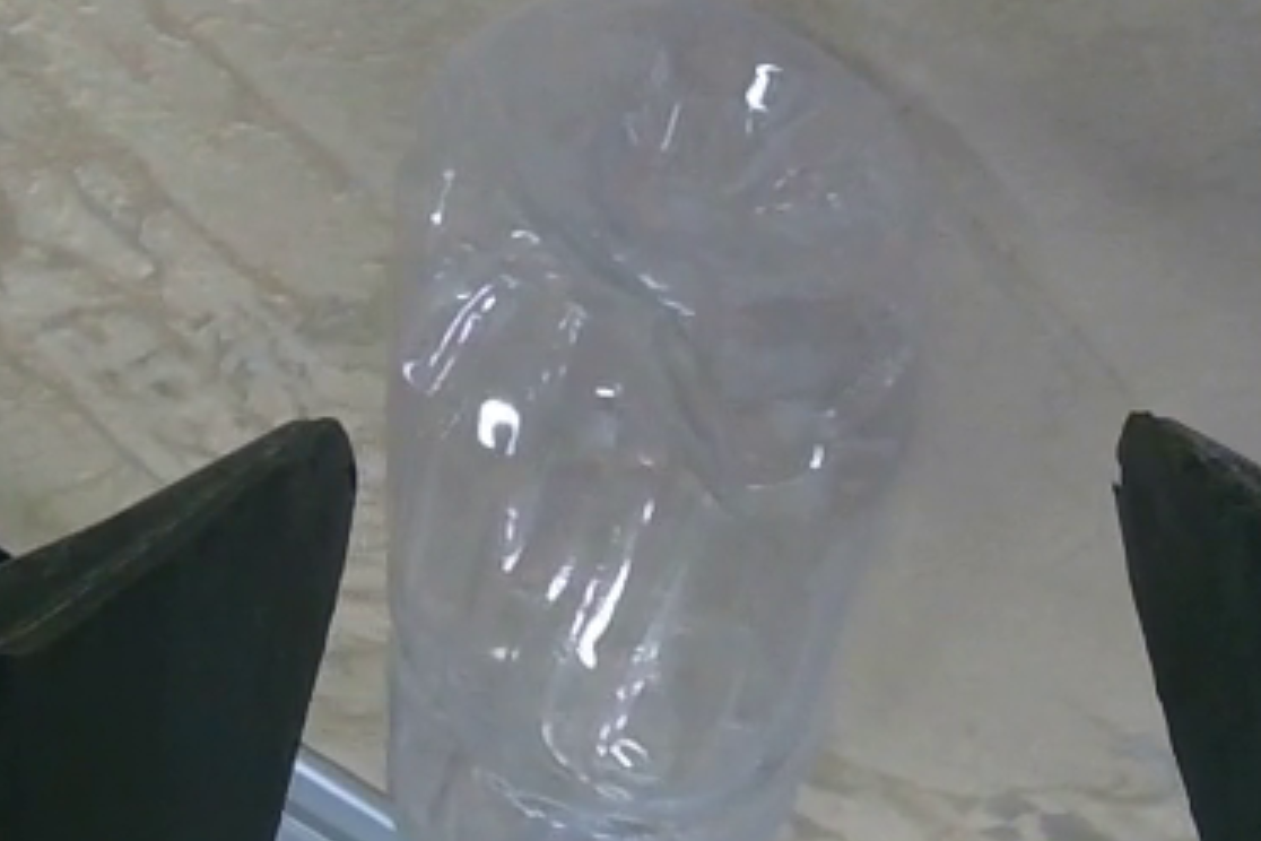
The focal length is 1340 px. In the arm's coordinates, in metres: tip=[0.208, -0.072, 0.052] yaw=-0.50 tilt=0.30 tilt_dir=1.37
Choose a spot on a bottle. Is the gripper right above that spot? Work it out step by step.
Bottle: pixel (652, 361)
Spot straight below the gripper: (762, 238)
Error right in the image ≈ -0.016 m
Error up in the image ≈ -0.021 m
Image right, in the arm's axes = (cos(yaw), sin(yaw)) = (cos(-0.50), sin(-0.50)) = (0.878, -0.479)
Image up, in the arm's axes = (-sin(yaw), cos(yaw)) = (0.479, 0.878)
Move = error right × image right + error up × image up = -0.016 × (0.878, -0.479) + (-0.021) × (0.479, 0.878) = (-0.024, -0.011) m
Target = tip + move = (0.208, -0.072) + (-0.024, -0.011) = (0.184, -0.083) m
Distance to move = √((-0.024)² + (-0.011)²) = 0.026 m
Lined up (within 0.02 m)? 0.026 ≥ 0.02, so no
